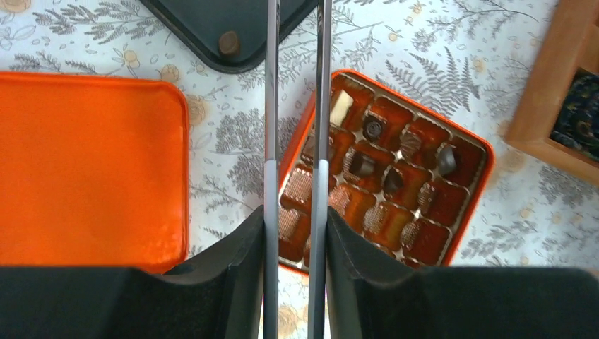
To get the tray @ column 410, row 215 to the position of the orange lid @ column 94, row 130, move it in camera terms 30.7 cm to the left, 8.4 cm up and 2.9 cm back.
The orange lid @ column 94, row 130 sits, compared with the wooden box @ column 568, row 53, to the left in the photo.
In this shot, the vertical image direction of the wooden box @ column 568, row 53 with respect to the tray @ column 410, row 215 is up.
